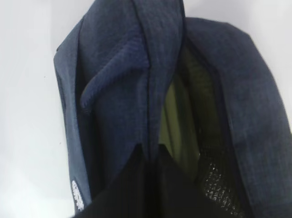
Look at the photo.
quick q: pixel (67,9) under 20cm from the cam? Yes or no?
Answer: No
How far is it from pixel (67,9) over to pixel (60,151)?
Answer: Roughly 16.0cm.
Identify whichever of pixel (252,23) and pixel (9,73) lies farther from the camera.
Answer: Pixel (252,23) is further away.
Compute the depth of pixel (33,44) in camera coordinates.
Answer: Its depth is about 24.7cm.
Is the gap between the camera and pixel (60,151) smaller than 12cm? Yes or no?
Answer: No
